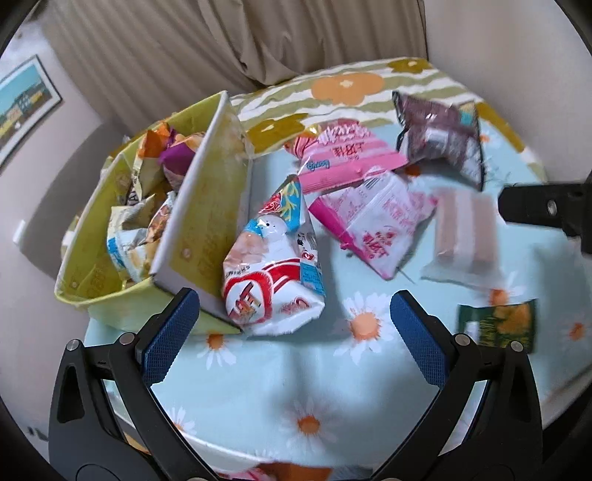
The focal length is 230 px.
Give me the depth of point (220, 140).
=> Roughly 8.9 in.
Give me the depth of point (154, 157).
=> Roughly 10.1 in.
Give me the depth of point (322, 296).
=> Roughly 5.5 in.
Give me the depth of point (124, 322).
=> Roughly 6.8 in.
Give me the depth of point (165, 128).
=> Roughly 12.1 in.
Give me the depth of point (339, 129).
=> Roughly 9.0 in.
